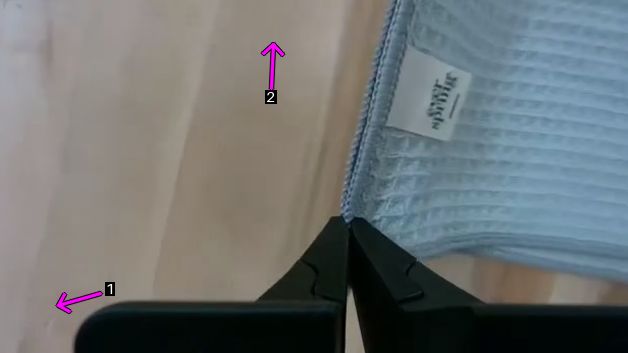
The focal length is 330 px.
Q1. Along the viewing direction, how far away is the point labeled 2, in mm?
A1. 146

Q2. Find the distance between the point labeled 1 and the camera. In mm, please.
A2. 137

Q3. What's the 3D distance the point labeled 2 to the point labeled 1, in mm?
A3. 143

